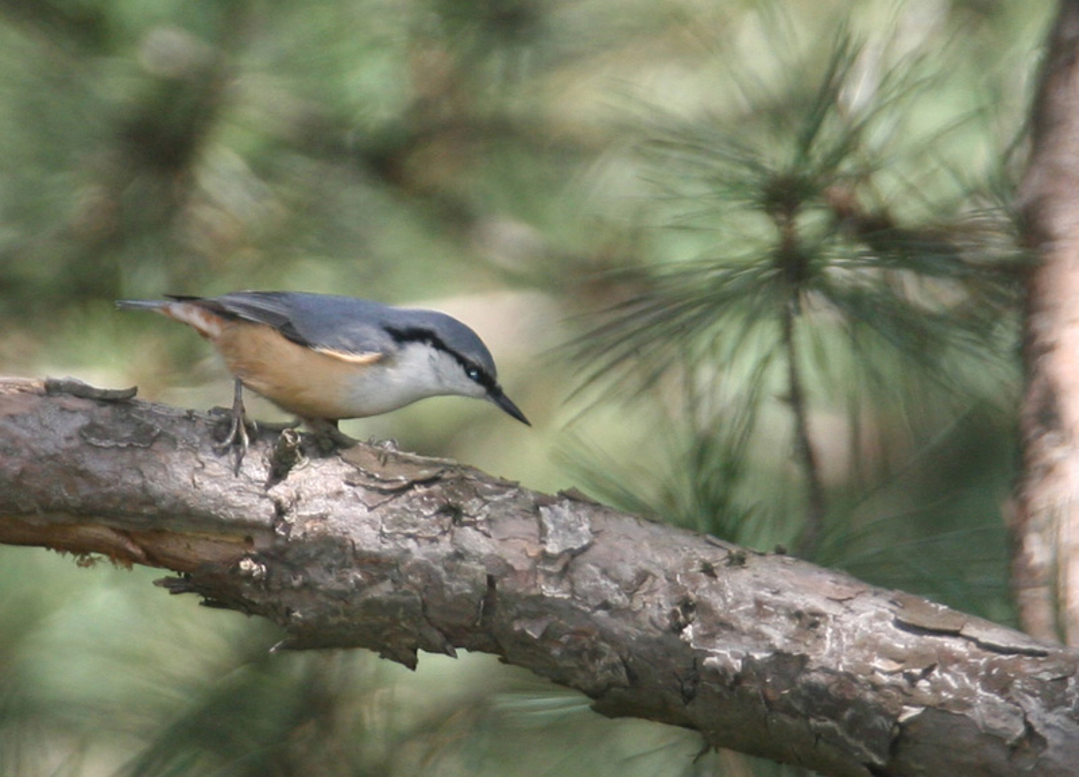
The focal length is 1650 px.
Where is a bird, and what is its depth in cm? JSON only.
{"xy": [335, 356], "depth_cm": 49.3}
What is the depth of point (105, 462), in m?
0.415
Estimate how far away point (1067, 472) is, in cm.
42.2
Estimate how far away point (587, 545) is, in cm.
41.3
